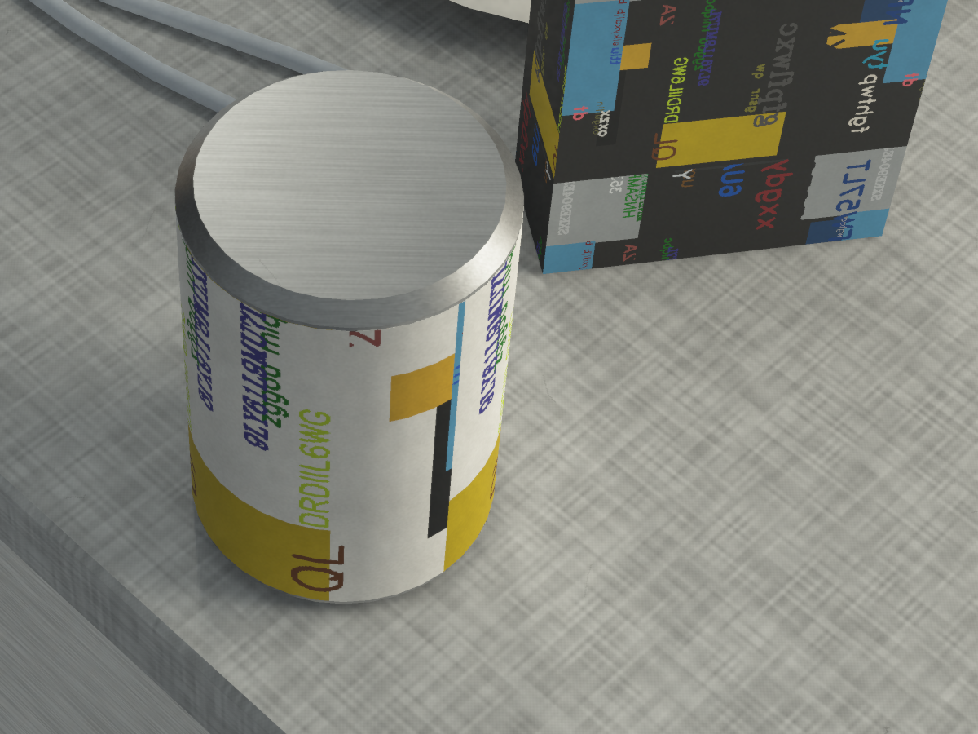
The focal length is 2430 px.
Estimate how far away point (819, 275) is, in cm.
65.1
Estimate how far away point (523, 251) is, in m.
0.650
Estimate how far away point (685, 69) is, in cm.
59.3
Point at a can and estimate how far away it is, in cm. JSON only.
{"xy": [346, 329], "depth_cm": 49.3}
